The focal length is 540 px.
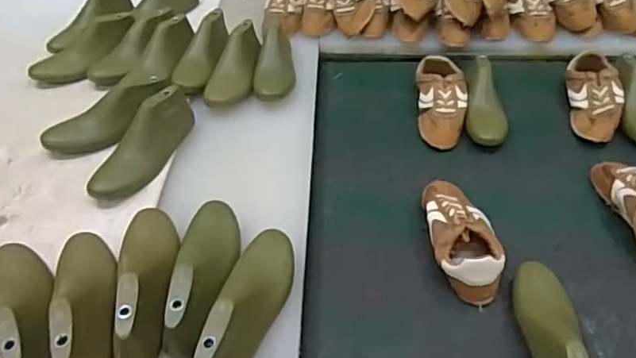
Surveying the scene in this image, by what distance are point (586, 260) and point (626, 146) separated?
28.7cm

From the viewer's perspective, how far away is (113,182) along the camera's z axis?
83.0 cm

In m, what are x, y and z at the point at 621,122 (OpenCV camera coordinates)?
(0.558, -0.104, 0.989)

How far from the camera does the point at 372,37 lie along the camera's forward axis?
1.17 meters

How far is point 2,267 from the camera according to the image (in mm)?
713

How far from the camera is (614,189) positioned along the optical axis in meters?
0.85

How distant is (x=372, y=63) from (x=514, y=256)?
0.57 metres

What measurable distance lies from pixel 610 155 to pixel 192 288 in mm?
752

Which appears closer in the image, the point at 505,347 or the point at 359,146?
the point at 505,347

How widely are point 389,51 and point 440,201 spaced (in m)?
0.46

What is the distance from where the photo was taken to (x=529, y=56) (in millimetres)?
1154

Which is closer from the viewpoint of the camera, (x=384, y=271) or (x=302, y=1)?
(x=384, y=271)

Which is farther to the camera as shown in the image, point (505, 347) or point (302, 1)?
point (302, 1)

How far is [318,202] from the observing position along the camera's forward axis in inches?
34.60

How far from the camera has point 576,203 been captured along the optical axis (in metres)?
0.89

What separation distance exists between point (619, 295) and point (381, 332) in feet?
1.12

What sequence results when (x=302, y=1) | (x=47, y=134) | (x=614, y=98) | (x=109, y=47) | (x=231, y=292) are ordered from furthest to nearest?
(x=302, y=1)
(x=109, y=47)
(x=614, y=98)
(x=47, y=134)
(x=231, y=292)

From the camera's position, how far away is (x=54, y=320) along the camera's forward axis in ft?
1.92

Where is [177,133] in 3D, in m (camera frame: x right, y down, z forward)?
(-0.233, -0.075, 0.901)

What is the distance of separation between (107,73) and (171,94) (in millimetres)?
235

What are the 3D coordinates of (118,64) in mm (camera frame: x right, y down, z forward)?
(-393, -226, 1071)

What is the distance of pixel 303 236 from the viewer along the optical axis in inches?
32.40

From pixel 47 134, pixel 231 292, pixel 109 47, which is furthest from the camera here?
pixel 109 47
